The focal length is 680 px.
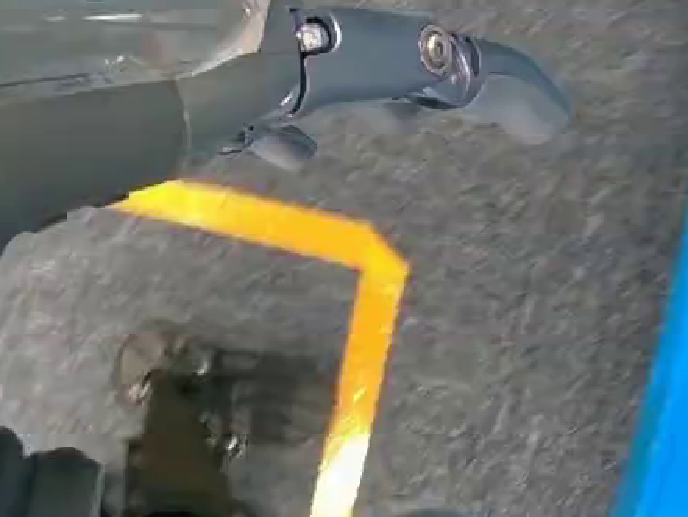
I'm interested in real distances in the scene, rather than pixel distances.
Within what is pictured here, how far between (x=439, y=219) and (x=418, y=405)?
0.162 metres

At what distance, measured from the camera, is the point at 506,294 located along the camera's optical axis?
56.8 centimetres

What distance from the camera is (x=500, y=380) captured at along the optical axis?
22.65 inches

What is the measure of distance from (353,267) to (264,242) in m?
0.079

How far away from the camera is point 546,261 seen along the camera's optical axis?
562 mm

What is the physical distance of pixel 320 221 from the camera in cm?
58.0

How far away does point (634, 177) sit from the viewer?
1.806ft

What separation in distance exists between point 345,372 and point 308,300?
7.0cm

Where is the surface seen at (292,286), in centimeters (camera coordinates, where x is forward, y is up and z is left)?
(58.8, -2.5, 4.3)

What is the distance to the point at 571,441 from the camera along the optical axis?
0.574 m

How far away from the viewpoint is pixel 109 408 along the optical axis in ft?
2.026

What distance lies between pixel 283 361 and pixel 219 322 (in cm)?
6.5

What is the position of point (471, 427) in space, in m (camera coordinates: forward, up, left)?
(0.581, -0.148, -0.113)

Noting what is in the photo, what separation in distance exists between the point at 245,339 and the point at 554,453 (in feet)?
0.947

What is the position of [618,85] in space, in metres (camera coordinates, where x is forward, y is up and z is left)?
(0.545, 0.142, -0.226)

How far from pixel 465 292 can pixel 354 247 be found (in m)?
0.102

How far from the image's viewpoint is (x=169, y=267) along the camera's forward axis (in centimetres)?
59.8

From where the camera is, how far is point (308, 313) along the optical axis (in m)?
0.588
